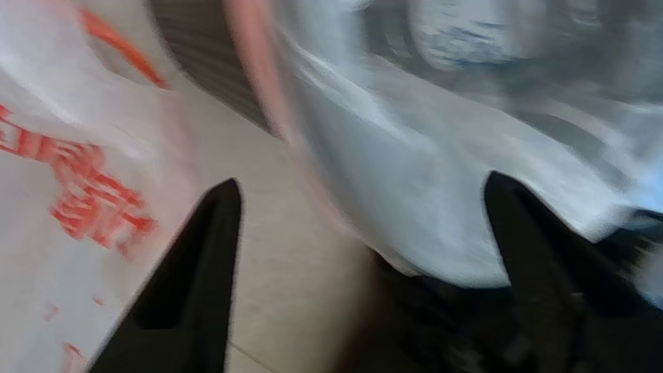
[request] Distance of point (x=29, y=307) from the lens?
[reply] 21.8 centimetres.
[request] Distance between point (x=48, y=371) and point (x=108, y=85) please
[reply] 14.8 centimetres.
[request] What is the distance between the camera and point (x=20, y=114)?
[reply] 18.0 centimetres.
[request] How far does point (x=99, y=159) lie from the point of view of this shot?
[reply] 19.8 centimetres.
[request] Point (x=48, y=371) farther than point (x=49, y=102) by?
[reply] 3.8 centimetres.
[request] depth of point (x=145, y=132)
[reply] 20.6 centimetres.
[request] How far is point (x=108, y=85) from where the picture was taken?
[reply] 19.3 centimetres.
